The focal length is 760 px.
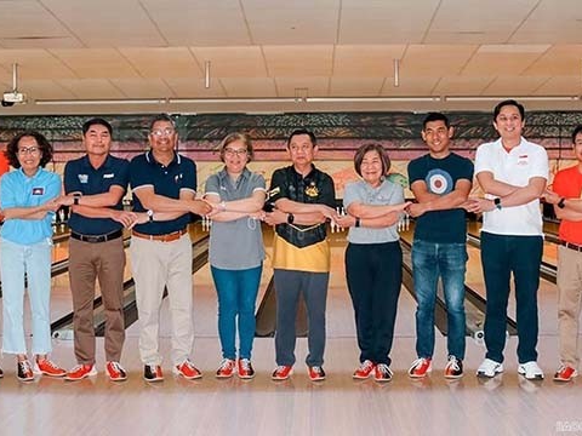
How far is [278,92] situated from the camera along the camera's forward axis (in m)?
11.9

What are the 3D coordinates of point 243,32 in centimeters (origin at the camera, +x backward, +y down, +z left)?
(-700, -171, 44)

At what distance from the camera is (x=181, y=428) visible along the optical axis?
3010 millimetres

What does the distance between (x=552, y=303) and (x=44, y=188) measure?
4.23 meters

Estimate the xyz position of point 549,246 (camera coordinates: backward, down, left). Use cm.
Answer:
(-1134, 42, -379)

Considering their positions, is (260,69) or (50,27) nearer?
(50,27)

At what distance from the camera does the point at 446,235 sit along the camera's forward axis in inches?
148

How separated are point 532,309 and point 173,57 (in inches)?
244

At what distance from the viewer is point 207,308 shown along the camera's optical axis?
6.09 metres

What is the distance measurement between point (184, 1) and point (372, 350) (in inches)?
134

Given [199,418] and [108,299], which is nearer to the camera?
[199,418]

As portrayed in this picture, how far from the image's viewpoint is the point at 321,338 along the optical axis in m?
3.73

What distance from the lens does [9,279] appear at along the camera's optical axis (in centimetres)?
371

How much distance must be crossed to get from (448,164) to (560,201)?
22.5 inches

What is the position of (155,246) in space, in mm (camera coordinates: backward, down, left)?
(-3717, 140, 665)

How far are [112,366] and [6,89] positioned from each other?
8651mm

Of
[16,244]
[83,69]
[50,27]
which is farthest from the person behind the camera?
[83,69]

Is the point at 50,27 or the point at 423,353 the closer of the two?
the point at 423,353

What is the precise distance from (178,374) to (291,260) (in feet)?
2.67

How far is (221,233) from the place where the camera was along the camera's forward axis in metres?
3.77

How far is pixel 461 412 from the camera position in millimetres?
3238

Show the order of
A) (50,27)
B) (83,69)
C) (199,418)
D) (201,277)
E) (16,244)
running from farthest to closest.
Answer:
(83,69) > (201,277) > (50,27) > (16,244) > (199,418)

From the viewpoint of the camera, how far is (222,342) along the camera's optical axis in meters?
3.84
